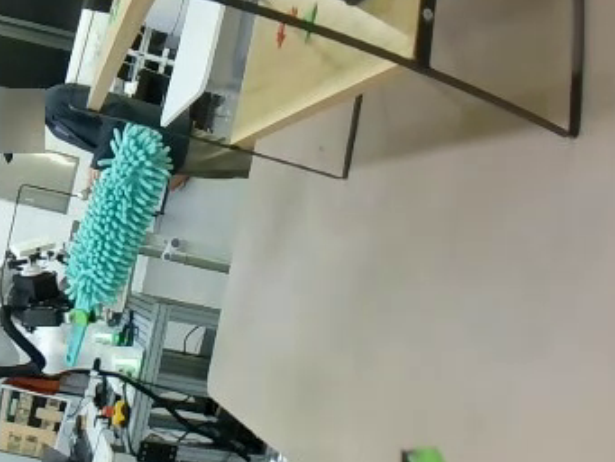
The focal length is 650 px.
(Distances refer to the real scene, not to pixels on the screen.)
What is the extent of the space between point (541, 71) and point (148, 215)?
553 millimetres

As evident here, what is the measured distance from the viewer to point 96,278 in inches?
35.22

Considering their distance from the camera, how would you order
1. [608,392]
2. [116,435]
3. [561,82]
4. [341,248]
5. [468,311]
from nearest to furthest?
[608,392]
[561,82]
[468,311]
[341,248]
[116,435]

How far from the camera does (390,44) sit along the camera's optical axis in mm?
453

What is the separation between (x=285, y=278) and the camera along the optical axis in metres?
0.949

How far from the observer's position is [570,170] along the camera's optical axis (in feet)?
1.584

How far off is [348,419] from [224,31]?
4.776 ft

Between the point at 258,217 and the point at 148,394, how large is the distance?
1310 mm

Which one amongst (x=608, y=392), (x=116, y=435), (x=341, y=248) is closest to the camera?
(x=608, y=392)

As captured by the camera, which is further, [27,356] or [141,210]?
[27,356]

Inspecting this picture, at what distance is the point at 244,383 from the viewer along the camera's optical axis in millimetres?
1002

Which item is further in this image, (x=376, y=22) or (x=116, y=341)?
(x=116, y=341)

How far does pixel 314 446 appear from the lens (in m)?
0.753

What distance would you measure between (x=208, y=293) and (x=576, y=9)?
10.369ft

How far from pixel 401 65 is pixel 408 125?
312 millimetres

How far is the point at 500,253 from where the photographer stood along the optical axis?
1.775 feet

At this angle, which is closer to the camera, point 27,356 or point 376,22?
point 376,22

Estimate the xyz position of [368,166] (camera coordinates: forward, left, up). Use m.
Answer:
(0.797, -0.076, 0.079)

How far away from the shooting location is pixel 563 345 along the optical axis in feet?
1.479

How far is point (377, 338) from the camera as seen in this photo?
69.0 centimetres

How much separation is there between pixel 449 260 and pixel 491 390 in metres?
0.140

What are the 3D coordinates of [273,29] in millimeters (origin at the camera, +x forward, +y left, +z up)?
(720, 34, 229)

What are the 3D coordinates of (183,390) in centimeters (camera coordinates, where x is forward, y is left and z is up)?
(231.8, 45.2, -58.9)
